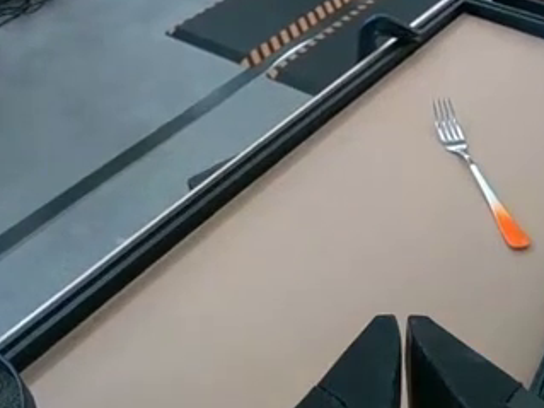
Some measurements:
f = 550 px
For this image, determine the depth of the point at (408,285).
It's 45.4cm away.
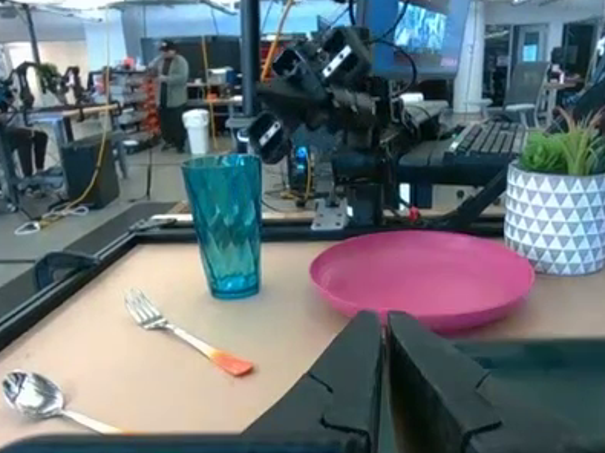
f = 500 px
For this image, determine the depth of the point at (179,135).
It's 561.6cm away.
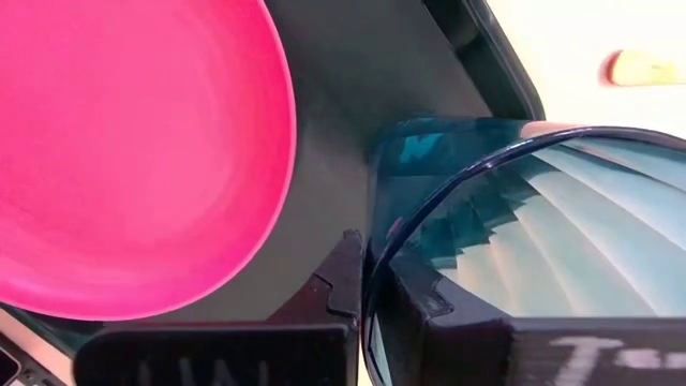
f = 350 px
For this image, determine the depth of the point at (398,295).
It's 7.5cm away.
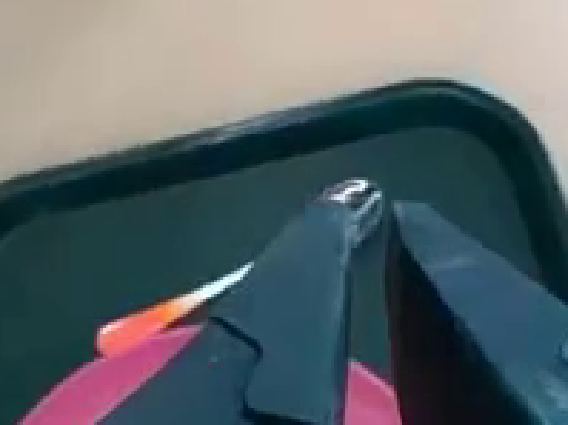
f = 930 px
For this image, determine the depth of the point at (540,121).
It's 54.2cm away.
